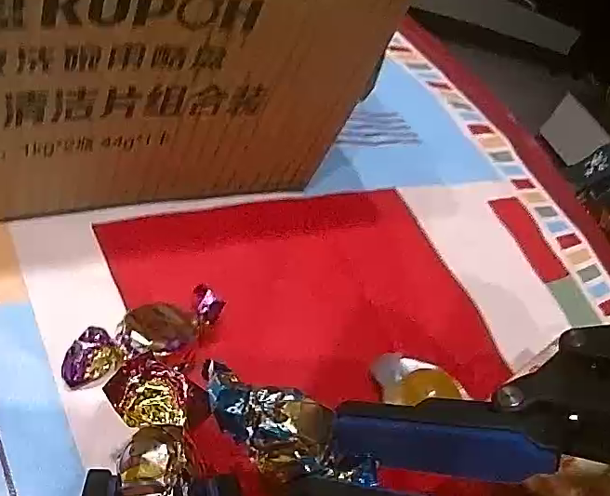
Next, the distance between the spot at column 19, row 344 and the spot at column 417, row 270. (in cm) Approximately 17.3 cm.
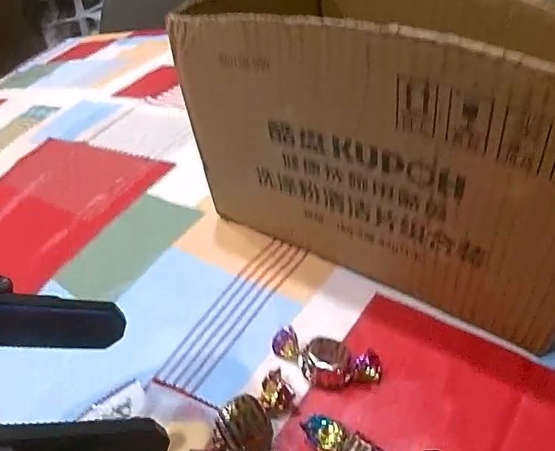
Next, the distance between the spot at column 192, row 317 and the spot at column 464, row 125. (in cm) Approximately 18.1 cm.
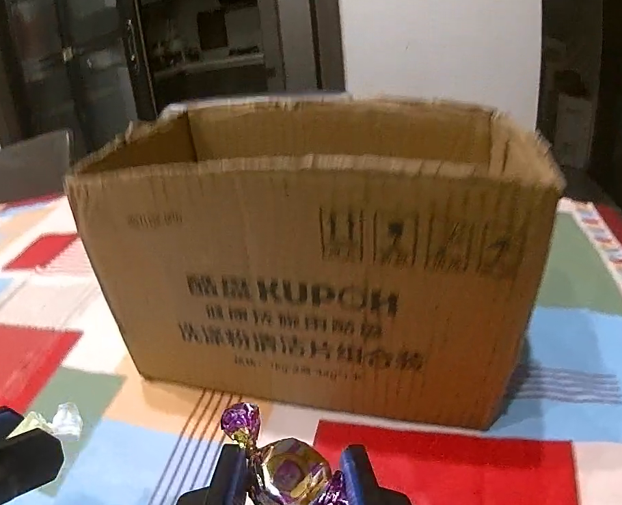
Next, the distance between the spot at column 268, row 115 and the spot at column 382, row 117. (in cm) Approximately 8.0 cm.
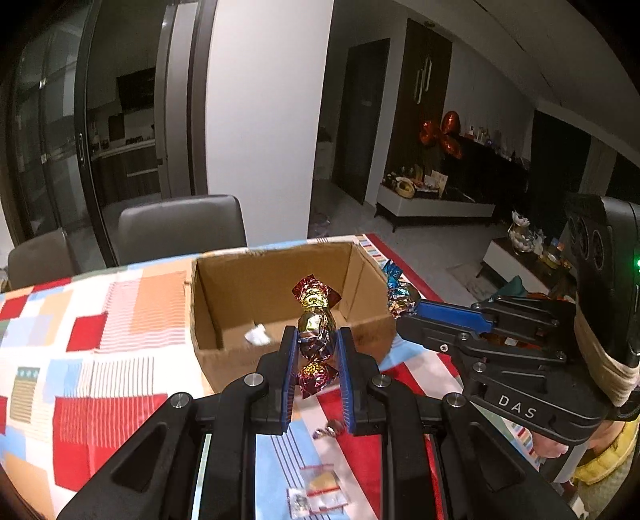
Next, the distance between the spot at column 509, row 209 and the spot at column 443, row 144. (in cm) Approximately 218.0 cm.
